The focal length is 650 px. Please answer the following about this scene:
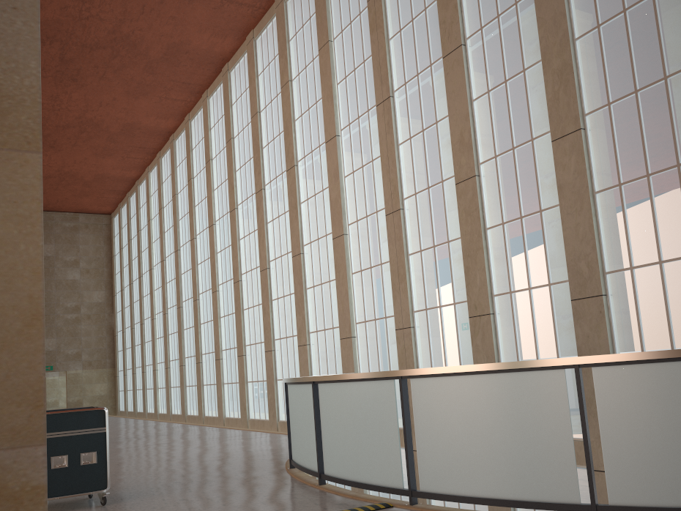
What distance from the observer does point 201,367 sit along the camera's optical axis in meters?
35.4

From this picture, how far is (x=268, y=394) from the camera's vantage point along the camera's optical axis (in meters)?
27.3

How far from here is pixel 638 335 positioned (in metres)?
12.4

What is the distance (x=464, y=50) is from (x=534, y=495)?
12761 mm

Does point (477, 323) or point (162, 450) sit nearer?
point (477, 323)

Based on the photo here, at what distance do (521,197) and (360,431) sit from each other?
321 inches

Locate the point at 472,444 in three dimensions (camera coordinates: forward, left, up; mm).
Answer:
(7657, -1583, -2268)

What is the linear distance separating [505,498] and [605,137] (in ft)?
28.3

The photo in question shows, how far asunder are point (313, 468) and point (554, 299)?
679 centimetres

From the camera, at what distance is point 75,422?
10.1 m

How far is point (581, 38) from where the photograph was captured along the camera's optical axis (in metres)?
13.9

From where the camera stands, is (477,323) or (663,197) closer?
(663,197)

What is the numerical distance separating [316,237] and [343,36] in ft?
23.2

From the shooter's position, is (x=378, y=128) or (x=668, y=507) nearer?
(x=668, y=507)

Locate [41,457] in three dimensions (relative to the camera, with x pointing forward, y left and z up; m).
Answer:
(4.33, 2.02, -1.37)

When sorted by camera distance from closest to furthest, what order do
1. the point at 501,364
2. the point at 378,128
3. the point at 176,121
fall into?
1. the point at 501,364
2. the point at 378,128
3. the point at 176,121

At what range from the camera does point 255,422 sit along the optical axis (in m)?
28.6

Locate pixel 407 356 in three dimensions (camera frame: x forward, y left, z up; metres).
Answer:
(18.67, -1.94, -2.94)

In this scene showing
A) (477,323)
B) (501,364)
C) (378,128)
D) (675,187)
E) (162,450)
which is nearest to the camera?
(501,364)

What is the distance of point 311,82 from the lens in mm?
24746

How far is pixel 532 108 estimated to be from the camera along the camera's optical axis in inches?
591

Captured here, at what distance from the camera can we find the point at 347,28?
22.5m

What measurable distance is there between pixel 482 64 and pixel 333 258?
8921 mm
